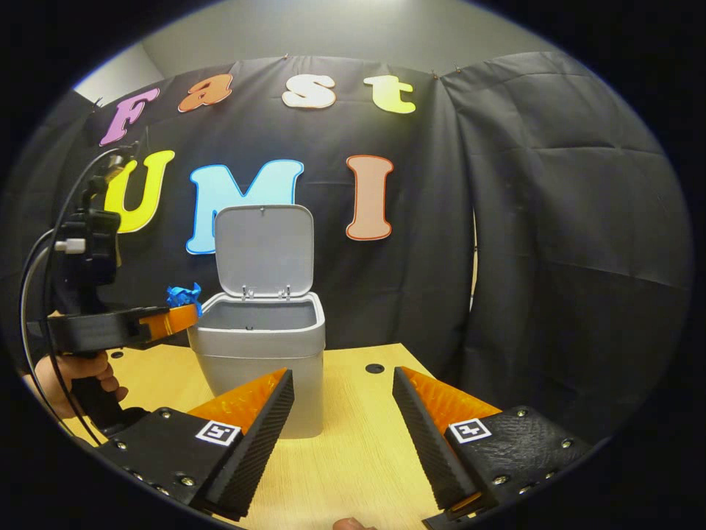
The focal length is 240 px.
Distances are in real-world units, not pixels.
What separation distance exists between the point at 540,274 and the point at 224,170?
38.03 inches

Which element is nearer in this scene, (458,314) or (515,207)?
(515,207)

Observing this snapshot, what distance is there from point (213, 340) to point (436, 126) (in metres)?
0.949

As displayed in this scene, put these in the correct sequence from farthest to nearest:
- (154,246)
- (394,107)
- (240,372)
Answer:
(394,107)
(154,246)
(240,372)

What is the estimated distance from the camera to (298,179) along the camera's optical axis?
1.994 feet

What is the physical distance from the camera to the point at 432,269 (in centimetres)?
75.3

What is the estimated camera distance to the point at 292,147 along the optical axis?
1.950 ft

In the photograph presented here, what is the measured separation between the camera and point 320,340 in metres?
0.282

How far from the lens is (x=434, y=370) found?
2.623 ft

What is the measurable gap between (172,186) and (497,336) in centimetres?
114.2

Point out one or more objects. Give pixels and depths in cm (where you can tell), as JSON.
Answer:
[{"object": "black cloth wall", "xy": [531, 221], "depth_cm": 52.5}, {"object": "garbage bin", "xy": [262, 353], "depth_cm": 25.6}, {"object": "paper", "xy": [183, 296]}, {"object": "table", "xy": [354, 441], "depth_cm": 30.0}]

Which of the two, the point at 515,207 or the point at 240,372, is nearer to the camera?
the point at 240,372

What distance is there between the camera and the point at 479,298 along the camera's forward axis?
2.237ft

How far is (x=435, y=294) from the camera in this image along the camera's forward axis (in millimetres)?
761

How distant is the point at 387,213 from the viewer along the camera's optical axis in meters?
0.714

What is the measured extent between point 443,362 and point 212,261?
2.955 feet

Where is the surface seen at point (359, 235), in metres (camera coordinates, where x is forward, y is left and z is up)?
(0.695, -0.019, 0.099)

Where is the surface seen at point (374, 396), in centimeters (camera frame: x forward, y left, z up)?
(46.1, -5.4, -34.3)
